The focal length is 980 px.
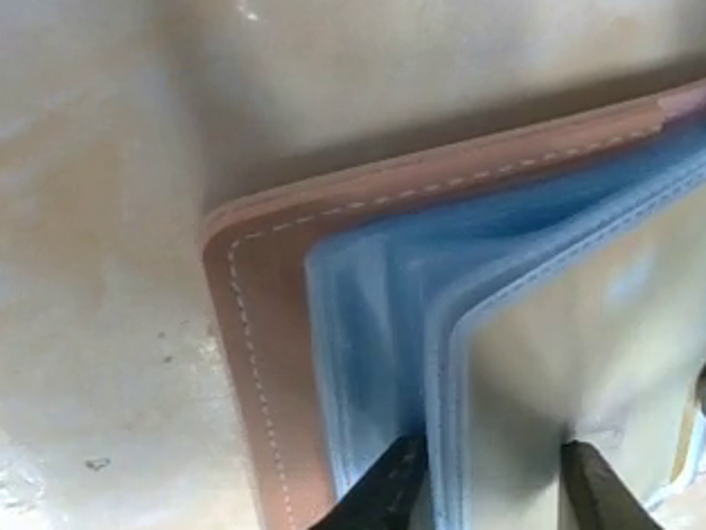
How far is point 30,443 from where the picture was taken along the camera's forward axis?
0.13 metres

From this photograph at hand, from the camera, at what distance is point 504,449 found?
0.469 feet

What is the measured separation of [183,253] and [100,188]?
0.01 m

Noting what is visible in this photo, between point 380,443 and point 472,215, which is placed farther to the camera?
point 380,443

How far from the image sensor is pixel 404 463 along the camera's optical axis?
0.421 ft

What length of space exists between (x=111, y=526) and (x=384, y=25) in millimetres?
87

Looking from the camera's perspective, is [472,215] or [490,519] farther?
[490,519]

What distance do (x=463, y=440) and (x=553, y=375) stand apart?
16 mm

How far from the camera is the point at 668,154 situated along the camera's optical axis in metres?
0.12

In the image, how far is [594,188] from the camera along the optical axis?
0.405 ft

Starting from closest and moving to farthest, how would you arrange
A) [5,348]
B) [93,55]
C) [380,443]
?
[93,55]
[5,348]
[380,443]

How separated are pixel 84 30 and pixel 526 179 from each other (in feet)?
0.18

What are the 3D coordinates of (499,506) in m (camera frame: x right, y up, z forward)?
(0.023, -0.038, 0.152)

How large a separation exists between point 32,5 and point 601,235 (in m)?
0.07

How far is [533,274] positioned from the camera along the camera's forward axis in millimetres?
123

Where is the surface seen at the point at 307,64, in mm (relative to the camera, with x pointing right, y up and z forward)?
(-4, 21, 107)

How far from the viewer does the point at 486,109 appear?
118mm

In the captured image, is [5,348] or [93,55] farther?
[5,348]

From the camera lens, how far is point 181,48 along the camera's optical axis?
0.10 meters

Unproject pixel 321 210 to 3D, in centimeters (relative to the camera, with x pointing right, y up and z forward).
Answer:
(-0.3, 0.6, 11.8)

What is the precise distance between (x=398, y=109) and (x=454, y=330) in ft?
0.09

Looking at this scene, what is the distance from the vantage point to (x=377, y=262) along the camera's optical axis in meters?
0.12

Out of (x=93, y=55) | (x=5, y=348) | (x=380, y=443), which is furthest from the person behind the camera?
(x=380, y=443)
